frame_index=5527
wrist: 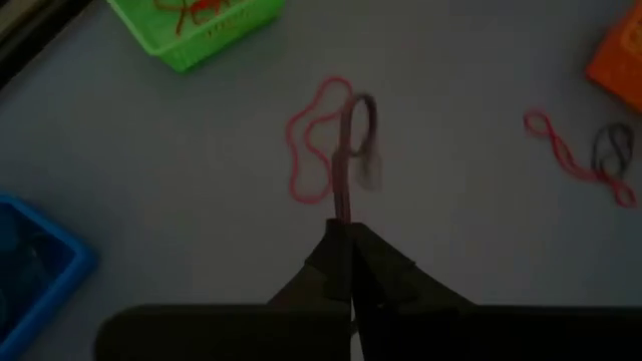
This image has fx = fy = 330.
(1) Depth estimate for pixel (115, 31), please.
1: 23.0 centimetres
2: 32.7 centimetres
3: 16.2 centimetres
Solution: 2
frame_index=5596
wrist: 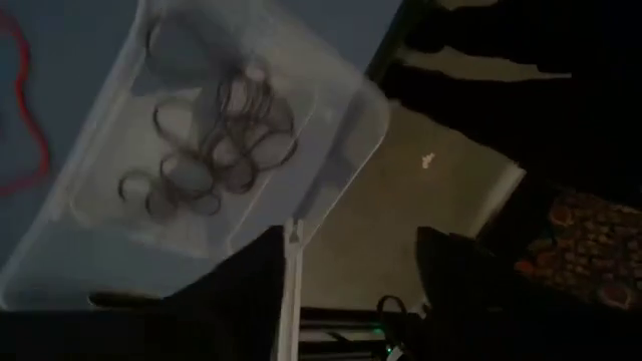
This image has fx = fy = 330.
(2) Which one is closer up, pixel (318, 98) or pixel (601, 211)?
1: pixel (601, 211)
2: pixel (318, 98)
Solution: 2
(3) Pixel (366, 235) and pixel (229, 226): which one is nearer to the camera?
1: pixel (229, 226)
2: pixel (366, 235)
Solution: 1
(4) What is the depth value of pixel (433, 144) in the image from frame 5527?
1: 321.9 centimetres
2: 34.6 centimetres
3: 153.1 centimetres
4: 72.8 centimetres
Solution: 2
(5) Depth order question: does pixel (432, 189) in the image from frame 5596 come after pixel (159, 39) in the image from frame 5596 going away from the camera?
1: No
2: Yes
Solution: 2
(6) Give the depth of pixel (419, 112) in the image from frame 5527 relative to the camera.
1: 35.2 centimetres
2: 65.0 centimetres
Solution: 1
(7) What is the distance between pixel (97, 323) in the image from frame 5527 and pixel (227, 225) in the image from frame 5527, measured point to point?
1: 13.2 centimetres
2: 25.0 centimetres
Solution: 1
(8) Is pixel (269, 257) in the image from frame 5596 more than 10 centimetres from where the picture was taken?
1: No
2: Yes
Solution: 1
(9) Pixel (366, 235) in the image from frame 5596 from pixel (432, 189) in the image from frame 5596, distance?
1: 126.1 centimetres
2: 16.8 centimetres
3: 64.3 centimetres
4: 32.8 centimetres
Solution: 4
